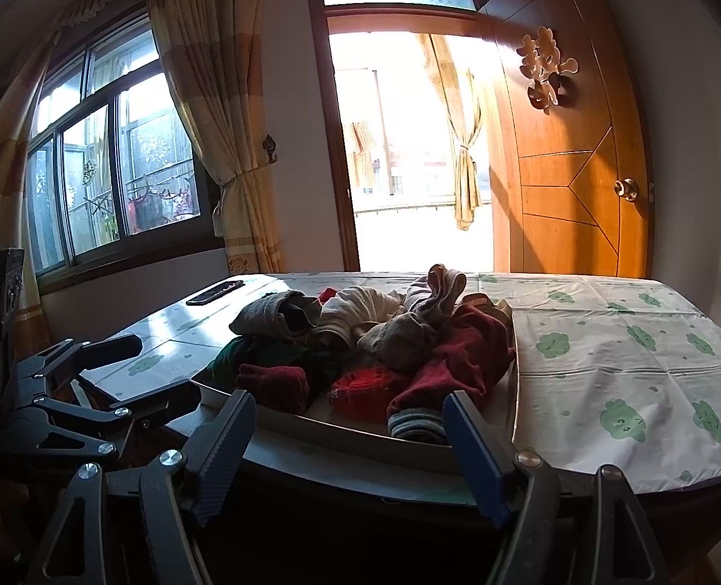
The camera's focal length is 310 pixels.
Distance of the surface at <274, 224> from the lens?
47.3 inches
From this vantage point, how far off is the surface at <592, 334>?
12.4 inches
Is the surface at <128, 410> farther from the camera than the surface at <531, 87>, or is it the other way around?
the surface at <531, 87>
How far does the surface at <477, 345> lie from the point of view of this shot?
9.1 inches
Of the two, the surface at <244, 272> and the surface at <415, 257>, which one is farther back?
the surface at <415, 257>
